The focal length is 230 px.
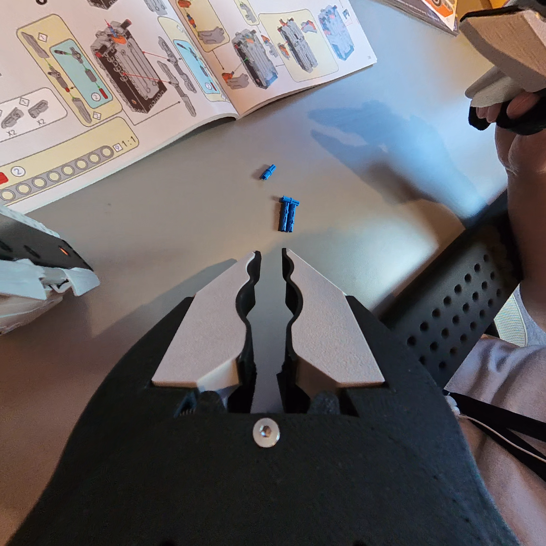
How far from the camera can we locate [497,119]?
0.174 meters

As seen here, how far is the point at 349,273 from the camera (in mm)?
216

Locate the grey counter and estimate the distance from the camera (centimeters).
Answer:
(177, 236), 16.2 centimeters

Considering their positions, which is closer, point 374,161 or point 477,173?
point 374,161

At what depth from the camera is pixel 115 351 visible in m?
0.144

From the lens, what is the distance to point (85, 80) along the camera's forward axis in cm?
13.9

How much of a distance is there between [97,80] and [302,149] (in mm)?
149

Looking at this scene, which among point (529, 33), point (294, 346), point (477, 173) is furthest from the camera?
point (477, 173)

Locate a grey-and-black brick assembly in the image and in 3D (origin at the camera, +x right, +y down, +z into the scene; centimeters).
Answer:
(35, 257), at (-9.0, -0.6, 8.7)

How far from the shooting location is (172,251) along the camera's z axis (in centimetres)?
16.0

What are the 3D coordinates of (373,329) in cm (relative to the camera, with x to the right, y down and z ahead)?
(3.5, 2.0, 8.0)

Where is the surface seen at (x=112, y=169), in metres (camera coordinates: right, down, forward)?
(-0.102, -0.066, 0.146)

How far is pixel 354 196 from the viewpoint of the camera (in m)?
0.224

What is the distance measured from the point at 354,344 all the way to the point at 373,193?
20.6cm

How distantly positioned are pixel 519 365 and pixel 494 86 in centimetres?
26.2

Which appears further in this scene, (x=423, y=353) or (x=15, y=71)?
(x=423, y=353)

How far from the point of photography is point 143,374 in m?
0.066

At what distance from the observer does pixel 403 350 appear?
0.238 feet

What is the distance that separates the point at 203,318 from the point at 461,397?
0.270 m
